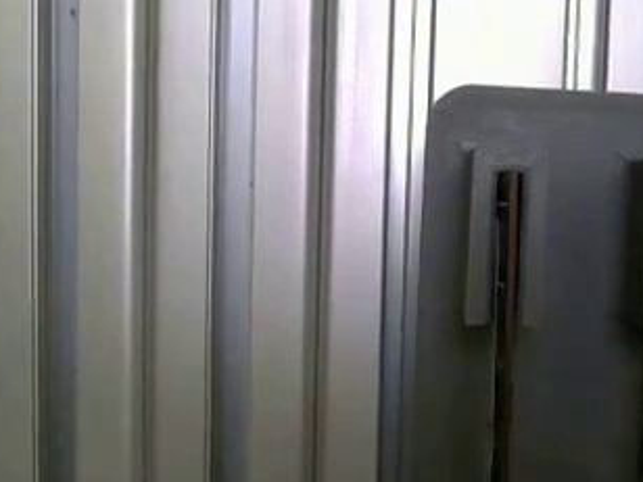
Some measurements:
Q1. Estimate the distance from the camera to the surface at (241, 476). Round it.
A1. 0.19m

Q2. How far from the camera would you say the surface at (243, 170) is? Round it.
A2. 0.19m

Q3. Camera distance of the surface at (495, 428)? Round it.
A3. 0.17m

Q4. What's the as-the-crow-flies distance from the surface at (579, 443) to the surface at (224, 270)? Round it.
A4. 0.09m

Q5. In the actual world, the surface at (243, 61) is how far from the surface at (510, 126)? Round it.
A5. 0.06m

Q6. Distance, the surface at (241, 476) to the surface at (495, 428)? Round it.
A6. 0.06m

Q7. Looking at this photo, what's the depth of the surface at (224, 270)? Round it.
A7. 0.19m

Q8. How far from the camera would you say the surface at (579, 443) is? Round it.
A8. 0.17m

